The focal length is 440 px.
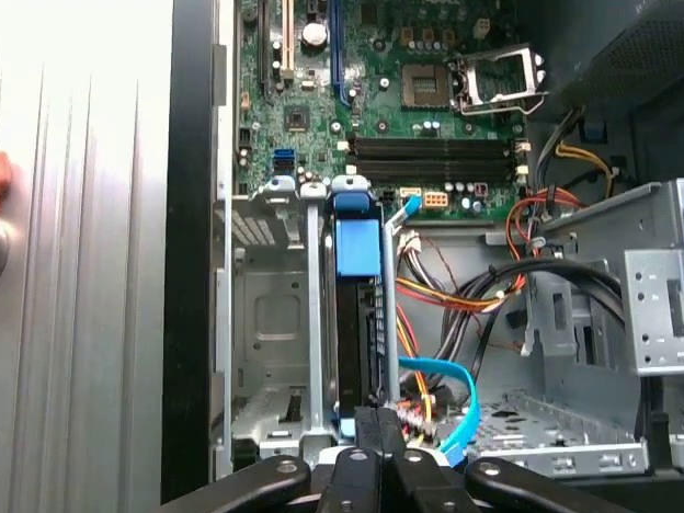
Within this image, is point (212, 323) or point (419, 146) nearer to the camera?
point (212, 323)

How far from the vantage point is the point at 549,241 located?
333 mm

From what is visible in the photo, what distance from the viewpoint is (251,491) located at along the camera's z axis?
3.80 inches

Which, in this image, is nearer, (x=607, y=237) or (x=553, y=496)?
(x=553, y=496)

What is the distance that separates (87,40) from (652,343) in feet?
1.536

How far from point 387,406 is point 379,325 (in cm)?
3.8

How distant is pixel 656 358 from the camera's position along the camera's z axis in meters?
0.205

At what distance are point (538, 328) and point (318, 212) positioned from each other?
0.640ft

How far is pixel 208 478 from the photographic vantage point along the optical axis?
0.573 feet

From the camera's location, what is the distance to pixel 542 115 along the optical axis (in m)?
0.376

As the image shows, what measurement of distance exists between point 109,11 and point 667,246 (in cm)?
45.8

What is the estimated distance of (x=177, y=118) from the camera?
192 millimetres

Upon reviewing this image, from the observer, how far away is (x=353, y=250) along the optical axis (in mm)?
207

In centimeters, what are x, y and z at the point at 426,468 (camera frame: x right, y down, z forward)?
(2.2, 5.4, 11.0)

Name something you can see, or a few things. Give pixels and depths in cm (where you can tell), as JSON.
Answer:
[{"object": "disk", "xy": [357, 276], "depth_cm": 20.8}, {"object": "thin curved blue cable", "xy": [472, 405]}]

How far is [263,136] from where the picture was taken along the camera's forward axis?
13.90 inches

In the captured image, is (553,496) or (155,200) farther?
(155,200)

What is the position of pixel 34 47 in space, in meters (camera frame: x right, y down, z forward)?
(-0.263, -0.179, 0.370)
